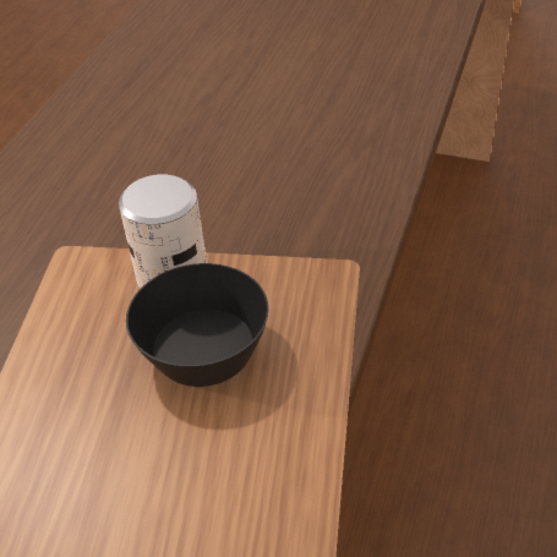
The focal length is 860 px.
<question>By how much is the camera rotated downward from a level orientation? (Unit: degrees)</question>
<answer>44</answer>
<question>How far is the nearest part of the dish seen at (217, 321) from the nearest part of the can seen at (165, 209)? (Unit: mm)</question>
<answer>5</answer>
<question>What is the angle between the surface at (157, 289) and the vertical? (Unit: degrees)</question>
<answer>18</answer>
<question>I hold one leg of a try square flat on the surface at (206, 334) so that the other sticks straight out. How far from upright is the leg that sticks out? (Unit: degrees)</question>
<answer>0</answer>
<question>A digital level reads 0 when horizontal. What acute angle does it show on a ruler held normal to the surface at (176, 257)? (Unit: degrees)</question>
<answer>0</answer>
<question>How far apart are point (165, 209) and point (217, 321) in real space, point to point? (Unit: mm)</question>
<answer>121</answer>
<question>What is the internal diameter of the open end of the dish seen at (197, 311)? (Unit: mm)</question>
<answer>128</answer>
